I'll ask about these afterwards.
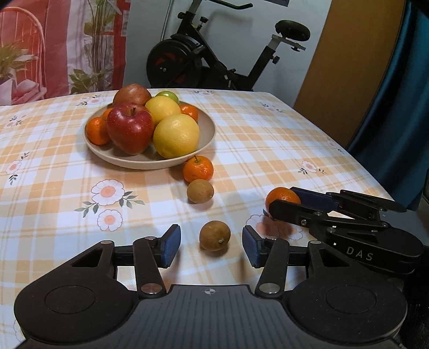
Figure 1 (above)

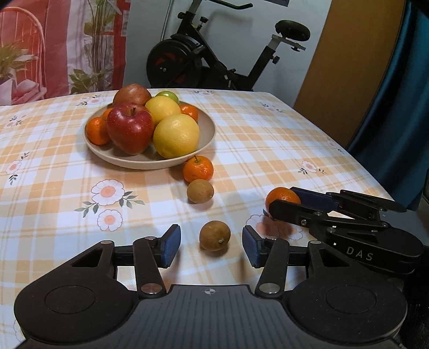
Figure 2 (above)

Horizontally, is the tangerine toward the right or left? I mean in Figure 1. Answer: right
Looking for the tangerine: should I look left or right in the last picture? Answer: right
